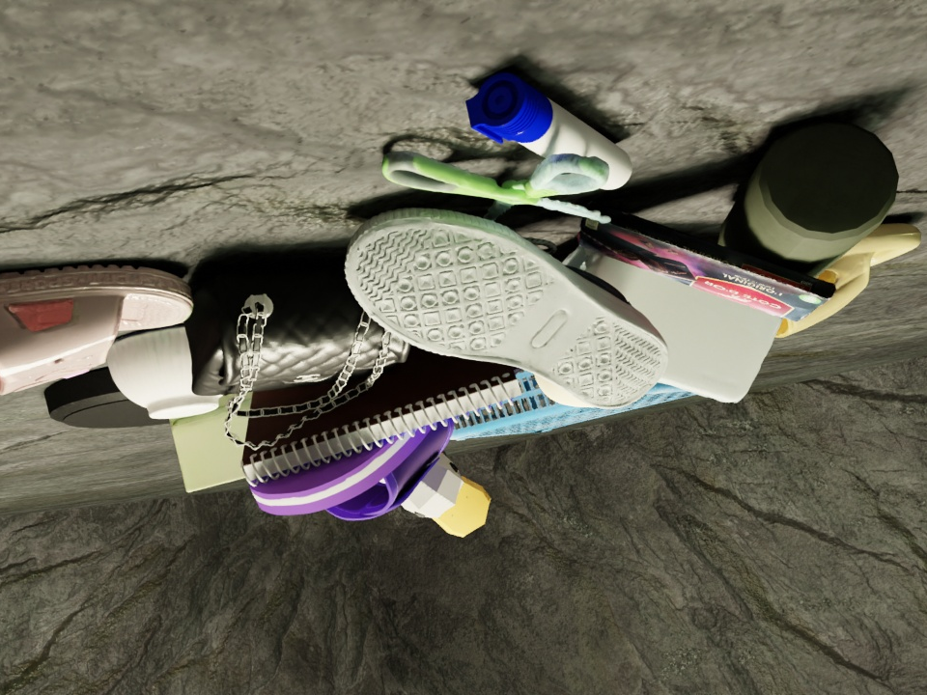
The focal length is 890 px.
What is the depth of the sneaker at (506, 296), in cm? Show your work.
Edges: (349, 243), (665, 365)
Physical span across the view ≈ 21.7 cm
Span in the image = √((665 - 349)² + (365 - 243)²) = 339 px
Distance from the camera = focal length × physical span / span in the image = 890 × 21.7 / 339 = 57.0 cm
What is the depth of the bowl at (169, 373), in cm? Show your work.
Edges: (138, 333), (184, 417)
Physical span across the view ≈ 8.2 cm
Span in the image = √((184 - 138)² + (417 - 333)²) = 96 px
Distance from the camera = focal length × physical span / span in the image = 890 × 8.2 / 96 = 76.0 cm
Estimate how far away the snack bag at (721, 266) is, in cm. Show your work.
Edges: (582, 224), (819, 306)
Physical span across the view ≈ 16.0 cm
Span in the image = √((819 - 582)² + (306 - 224)²) = 251 px
Distance from the camera = focal length × physical span / span in the image = 890 × 16.0 / 251 = 56.7 cm
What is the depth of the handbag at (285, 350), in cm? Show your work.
Edges: (192, 389), (344, 276)
Physical span across the view ≈ 13.0 cm
Span in the image = √((344 - 192)² + (389 - 276)²) = 189 px
Distance from the camera = focal length × physical span / span in the image = 890 × 13.0 / 189 = 61.2 cm
